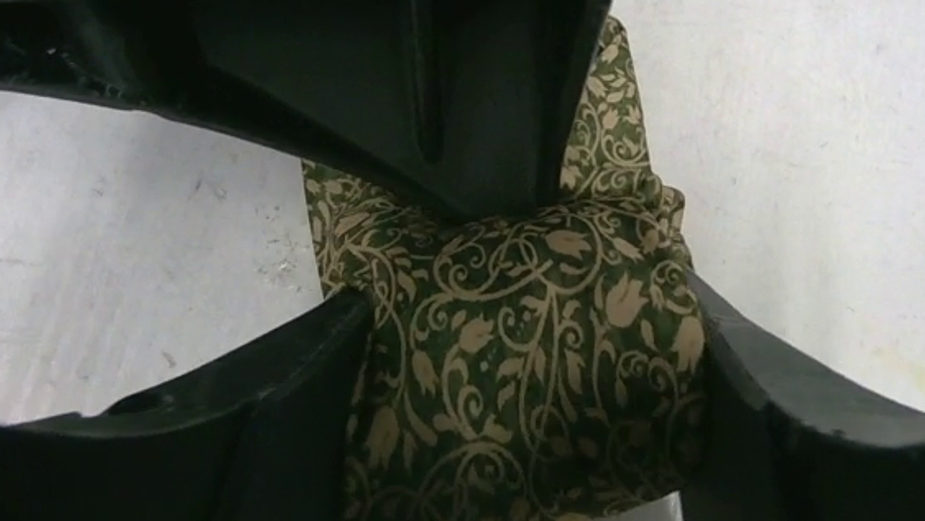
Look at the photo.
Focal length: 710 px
Q: How far from the tips of my gripper is the fabric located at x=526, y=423, in millimeters? Just the number.
A: 50
